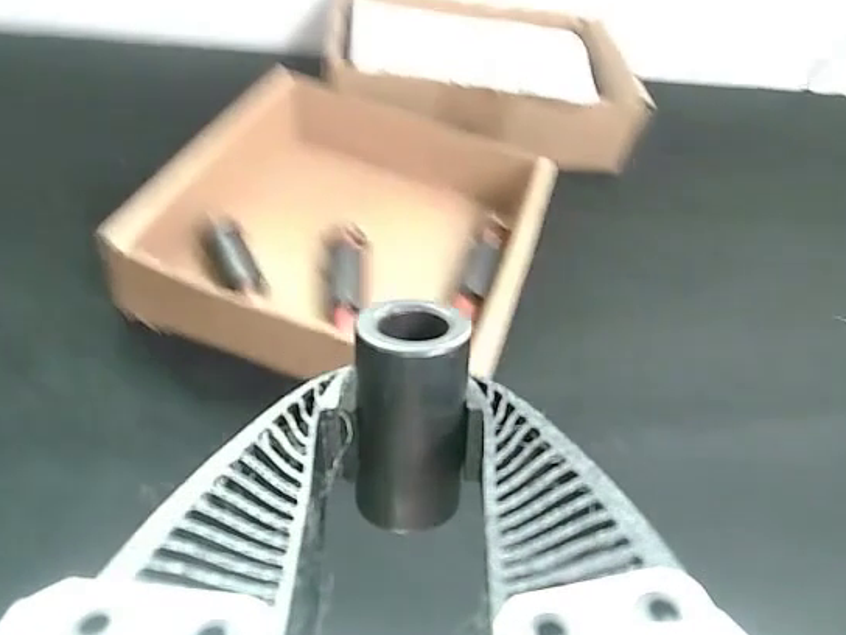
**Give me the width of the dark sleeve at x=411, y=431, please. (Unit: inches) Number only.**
0.8

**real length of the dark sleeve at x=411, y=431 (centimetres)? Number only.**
4.1

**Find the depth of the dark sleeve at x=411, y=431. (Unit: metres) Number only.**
0.118

